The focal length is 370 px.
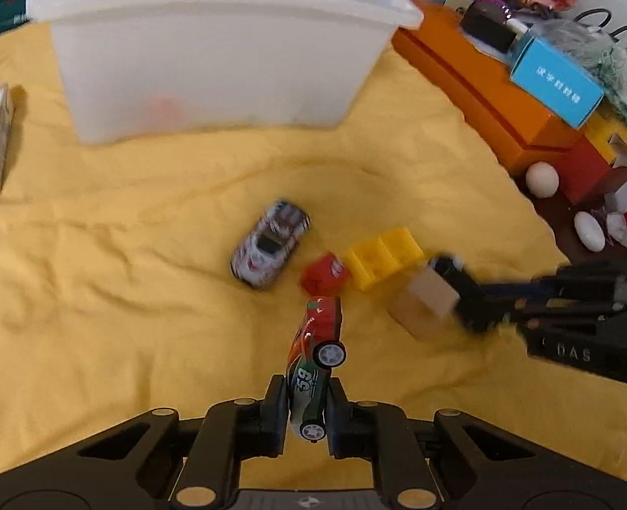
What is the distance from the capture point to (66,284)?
18.4 cm

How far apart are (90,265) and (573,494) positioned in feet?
0.778

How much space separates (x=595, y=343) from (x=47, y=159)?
373mm

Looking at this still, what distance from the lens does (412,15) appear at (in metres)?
0.230

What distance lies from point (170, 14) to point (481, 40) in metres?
0.393

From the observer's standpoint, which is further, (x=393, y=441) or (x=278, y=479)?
(x=278, y=479)

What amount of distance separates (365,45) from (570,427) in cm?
33.2

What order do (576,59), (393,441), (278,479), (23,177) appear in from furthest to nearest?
1. (576,59)
2. (23,177)
3. (278,479)
4. (393,441)

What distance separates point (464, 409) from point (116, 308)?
8.49 inches

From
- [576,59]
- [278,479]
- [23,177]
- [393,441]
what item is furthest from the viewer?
[576,59]

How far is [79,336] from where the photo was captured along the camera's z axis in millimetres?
169

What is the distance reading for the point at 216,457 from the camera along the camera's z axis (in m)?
0.068

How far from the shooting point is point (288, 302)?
0.223 meters

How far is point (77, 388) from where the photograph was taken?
0.154 meters

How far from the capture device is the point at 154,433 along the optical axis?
0.076 meters

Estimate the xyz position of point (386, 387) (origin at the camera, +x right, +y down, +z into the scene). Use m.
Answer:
(0.043, 0.075, 0.204)

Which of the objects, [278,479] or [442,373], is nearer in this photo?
[278,479]

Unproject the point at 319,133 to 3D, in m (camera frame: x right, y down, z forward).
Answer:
(0.005, -0.109, 0.323)

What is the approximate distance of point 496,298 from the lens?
0.222m

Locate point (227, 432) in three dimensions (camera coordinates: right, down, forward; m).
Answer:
(-0.020, 0.041, 0.079)

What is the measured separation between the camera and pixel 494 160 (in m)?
0.371

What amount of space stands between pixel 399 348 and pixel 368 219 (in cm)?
9.8

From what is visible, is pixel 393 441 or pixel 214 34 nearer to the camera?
pixel 393 441
